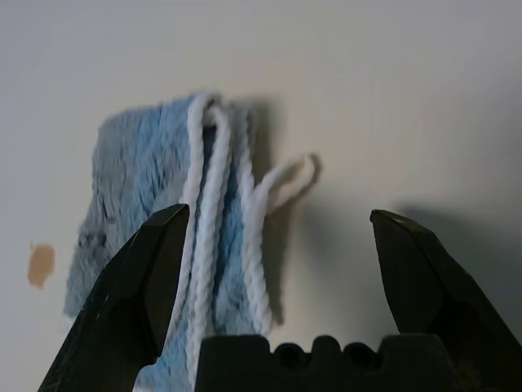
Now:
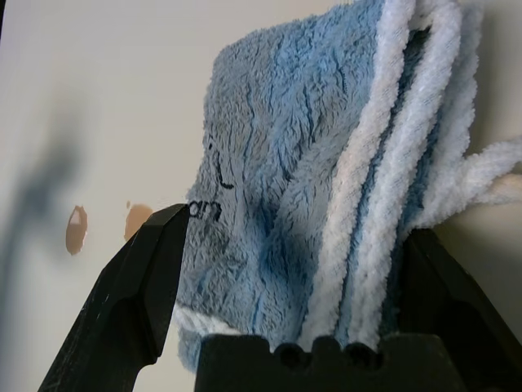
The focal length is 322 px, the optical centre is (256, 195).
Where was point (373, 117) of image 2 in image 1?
[193, 174]
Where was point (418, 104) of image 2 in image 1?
[212, 168]
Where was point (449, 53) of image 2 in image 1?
[227, 140]
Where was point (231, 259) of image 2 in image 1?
hidden
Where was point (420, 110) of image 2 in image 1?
[213, 172]
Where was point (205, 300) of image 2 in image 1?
hidden
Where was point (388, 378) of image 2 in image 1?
on the gripper
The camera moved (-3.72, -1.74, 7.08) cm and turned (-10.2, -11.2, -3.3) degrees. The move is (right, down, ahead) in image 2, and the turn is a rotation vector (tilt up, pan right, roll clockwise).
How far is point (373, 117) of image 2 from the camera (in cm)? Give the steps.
Match in image 1: (193, 174)
Lens distortion: small
Corrected for the turn = (193, 174) rotated by (10.2, 11.2, 3.3) degrees = (259, 114)
Shift in x = 259 - 373 = -114 px
Pixels from centre = 259 - 256 = 3 px
Depth = (focal length * move right - pixels from centre * move ahead) / shift = (322 * (-3.72) - 3 * 7.08) / (-114) = (-1197.84 - 21.24) / (-114) = -1219.08 / (-114) = 10.7 cm
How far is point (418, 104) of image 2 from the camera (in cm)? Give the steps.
Match in image 1: (212, 168)
Lens distortion: small
Corrected for the turn = (212, 168) rotated by (10.2, 11.2, 3.3) degrees = (278, 108)
Shift in x = 278 - 418 = -140 px
Pixels from centre = 278 - 256 = 22 px
Depth = (focal length * move right - pixels from centre * move ahead) / shift = (322 * (-3.72) - 22 * 7.08) / (-140) = (-1197.84 - 155.76) / (-140) = -1353.6 / (-140) = 9.7 cm
